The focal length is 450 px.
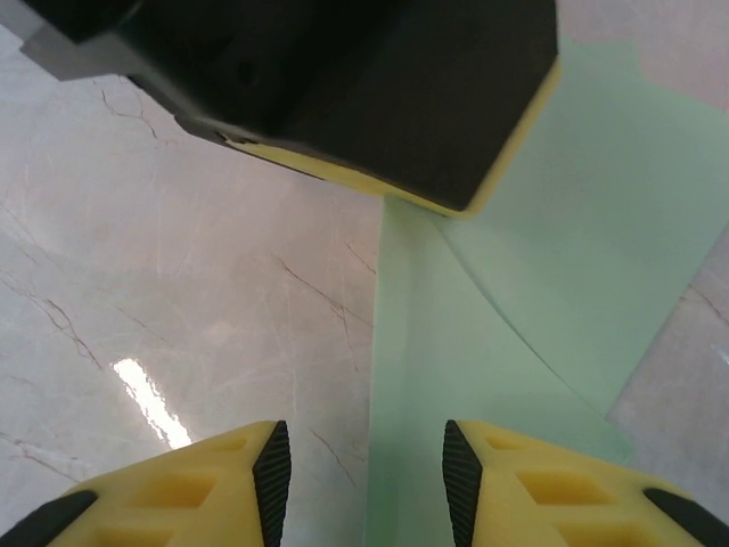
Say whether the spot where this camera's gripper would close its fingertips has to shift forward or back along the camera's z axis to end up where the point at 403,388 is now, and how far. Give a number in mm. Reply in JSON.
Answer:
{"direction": "forward", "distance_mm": 32}

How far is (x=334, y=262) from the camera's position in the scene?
138mm

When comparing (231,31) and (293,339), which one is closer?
(231,31)

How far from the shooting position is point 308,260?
0.139 m

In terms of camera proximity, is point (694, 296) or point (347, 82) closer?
point (347, 82)

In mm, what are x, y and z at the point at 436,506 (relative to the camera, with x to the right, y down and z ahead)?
(20, 60, 115)

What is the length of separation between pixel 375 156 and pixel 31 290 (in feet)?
0.468

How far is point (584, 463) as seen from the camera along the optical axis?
2.71 inches

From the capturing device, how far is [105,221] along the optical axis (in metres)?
0.151

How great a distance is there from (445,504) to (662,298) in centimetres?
8.2

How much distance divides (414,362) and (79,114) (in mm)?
153

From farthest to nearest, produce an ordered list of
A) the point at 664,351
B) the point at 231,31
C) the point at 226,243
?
the point at 226,243, the point at 664,351, the point at 231,31

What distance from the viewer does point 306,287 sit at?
0.447ft

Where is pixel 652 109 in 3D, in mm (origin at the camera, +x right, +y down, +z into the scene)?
(93, -52, 140)

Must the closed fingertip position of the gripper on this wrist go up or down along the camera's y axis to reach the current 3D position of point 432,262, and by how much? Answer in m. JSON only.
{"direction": "up", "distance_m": 0.039}

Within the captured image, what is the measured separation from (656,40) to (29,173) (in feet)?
0.732

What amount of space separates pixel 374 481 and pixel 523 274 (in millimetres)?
71

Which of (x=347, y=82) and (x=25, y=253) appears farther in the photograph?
(x=25, y=253)

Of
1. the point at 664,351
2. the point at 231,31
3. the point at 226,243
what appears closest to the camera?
the point at 231,31

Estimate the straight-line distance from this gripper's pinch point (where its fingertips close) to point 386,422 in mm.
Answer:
31

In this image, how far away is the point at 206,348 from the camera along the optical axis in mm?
134

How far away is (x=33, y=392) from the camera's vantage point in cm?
13.6

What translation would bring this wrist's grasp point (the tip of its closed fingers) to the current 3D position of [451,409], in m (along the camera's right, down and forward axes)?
(0.024, 0.001, 0.029)

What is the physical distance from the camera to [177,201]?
0.494ft

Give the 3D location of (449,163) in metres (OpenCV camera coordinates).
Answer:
(0.014, -0.017, 0.070)

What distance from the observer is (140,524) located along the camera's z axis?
0.056 meters
